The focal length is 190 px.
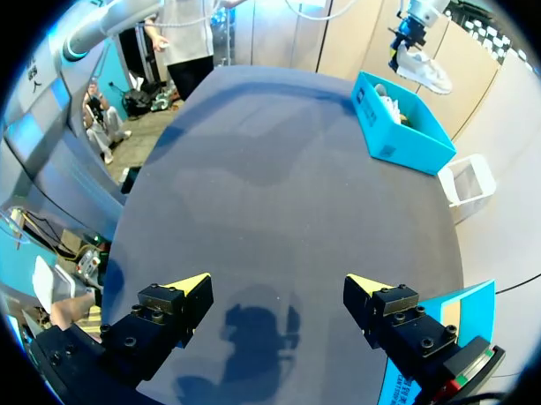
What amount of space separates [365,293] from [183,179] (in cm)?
43.1

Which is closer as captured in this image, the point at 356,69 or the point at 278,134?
the point at 278,134

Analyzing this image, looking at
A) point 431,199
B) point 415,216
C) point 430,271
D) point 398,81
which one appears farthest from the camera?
point 398,81

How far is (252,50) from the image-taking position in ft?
5.314

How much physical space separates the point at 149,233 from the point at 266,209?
0.266 metres

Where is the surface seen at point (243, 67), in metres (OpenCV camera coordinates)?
(-0.147, -0.687, 0.757)

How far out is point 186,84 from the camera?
1048 mm

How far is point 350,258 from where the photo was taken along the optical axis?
336 millimetres

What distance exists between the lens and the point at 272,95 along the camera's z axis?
1.978 feet

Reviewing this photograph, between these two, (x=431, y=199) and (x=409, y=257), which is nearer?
(x=409, y=257)

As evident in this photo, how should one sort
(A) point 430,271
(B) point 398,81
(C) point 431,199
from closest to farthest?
(A) point 430,271 → (C) point 431,199 → (B) point 398,81

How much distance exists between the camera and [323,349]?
248 mm

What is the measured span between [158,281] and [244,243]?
195 millimetres

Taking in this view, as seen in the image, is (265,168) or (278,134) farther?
(278,134)

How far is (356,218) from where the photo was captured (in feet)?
1.245

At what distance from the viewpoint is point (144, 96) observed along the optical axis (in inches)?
66.37

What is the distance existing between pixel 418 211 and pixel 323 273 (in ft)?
1.124

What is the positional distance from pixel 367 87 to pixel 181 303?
2.300ft

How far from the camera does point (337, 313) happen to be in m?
0.283

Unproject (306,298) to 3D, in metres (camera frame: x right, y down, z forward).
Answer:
(0.064, 0.173, 0.298)

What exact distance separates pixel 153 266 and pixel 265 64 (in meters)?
2.255

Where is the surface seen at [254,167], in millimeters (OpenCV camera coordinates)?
(-38, -83, 433)

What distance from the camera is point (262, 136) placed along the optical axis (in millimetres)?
487
